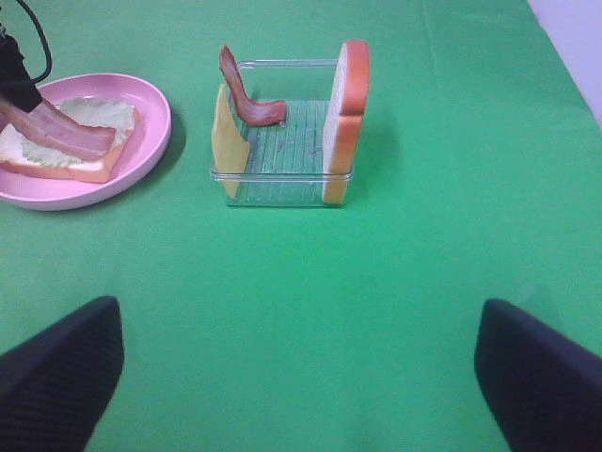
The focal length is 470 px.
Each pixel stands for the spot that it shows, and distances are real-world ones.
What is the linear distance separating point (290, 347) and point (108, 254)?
0.636ft

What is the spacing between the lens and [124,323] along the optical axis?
1.281 ft

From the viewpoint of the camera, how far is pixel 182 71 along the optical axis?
0.624 m

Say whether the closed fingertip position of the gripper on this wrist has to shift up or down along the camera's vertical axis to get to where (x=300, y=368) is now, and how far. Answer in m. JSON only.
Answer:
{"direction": "down", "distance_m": 0.090}

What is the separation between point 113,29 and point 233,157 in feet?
1.247

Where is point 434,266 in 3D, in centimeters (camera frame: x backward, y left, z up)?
(-40.8, -11.5, -5.0)

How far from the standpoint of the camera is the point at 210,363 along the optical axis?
36.4 cm

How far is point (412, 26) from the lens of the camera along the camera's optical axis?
0.661m

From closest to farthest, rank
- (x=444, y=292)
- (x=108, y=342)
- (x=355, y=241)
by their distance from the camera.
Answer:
(x=108, y=342), (x=444, y=292), (x=355, y=241)

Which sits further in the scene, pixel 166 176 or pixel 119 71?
pixel 119 71

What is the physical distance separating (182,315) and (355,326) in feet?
0.466

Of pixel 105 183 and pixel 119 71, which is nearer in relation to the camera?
pixel 105 183

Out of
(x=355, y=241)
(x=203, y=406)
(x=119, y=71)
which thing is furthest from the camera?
(x=119, y=71)

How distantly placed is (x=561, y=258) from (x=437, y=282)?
4.28 inches

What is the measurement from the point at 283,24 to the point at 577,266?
0.497 m

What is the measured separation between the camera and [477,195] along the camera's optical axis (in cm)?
45.7

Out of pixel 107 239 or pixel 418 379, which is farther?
pixel 107 239

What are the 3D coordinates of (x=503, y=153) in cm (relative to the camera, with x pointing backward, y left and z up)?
(-49.1, -21.0, 5.7)

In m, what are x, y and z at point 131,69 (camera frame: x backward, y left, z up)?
(-0.634, 0.227, 0.187)

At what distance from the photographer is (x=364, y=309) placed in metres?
0.386

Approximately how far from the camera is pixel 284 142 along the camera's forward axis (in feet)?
1.710

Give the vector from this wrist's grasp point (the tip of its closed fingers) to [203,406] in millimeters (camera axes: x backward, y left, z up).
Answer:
(-223, 71, -112)

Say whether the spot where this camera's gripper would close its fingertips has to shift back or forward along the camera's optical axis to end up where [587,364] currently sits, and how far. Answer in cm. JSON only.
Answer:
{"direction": "back", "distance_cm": 3.4}

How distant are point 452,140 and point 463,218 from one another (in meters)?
0.108

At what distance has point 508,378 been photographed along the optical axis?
10.6cm

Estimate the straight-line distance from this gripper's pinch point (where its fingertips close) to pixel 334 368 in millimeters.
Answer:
253

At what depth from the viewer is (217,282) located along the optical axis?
41.0 cm
